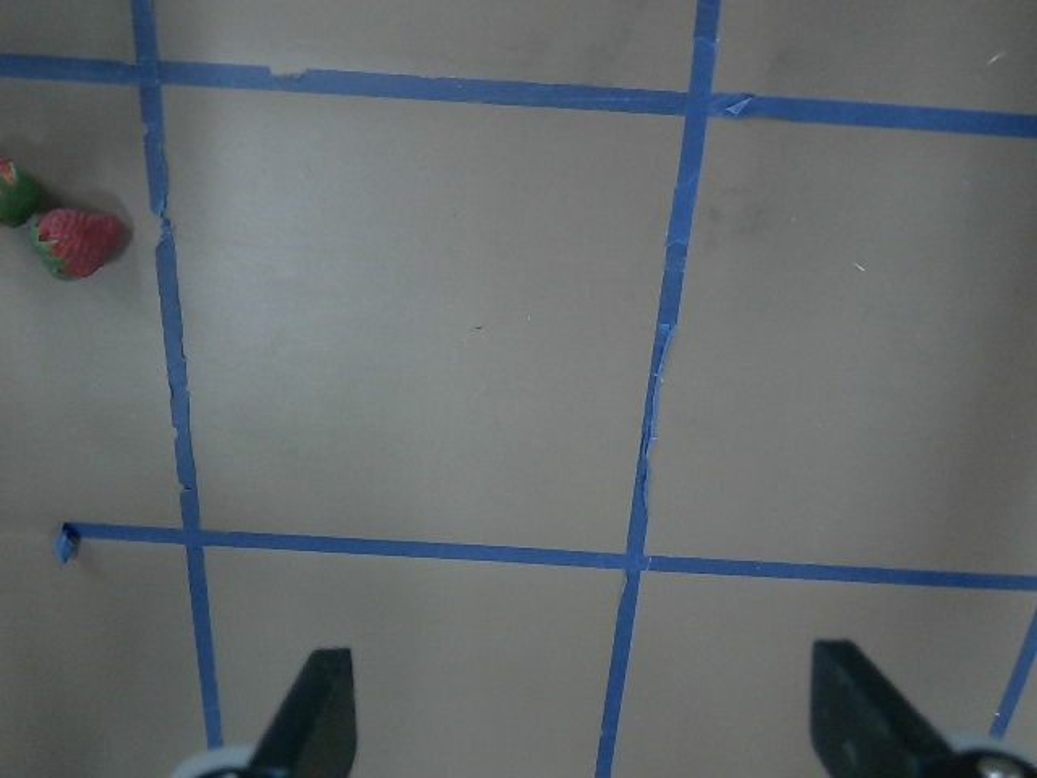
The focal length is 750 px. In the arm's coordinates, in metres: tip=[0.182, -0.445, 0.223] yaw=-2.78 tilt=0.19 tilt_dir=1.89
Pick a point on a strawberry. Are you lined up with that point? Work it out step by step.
Strawberry: pixel (76, 242)
Spot straight below the gripper: (551, 374)
Offset right in the image ~ -0.214 m
Offset up in the image ~ 0.074 m
Image right, in the arm's axes = (cos(yaw), sin(yaw)) = (cos(-2.78), sin(-2.78)) = (-0.935, -0.354)
Image up, in the arm's axes = (-sin(yaw), cos(yaw)) = (0.354, -0.935)
Move = offset right * image right + offset up * image up = -0.214 * (-0.935, -0.354) + 0.074 * (0.354, -0.935) = (0.226, 0.007) m
Goal = tip + move = (0.182, -0.445) + (0.226, 0.007) = (0.408, -0.438) m
Distance to move = sqrt(0.226**2 + 0.007**2) = 0.226 m
Lined up (within 0.02 m)? 0.226 >= 0.02, so no
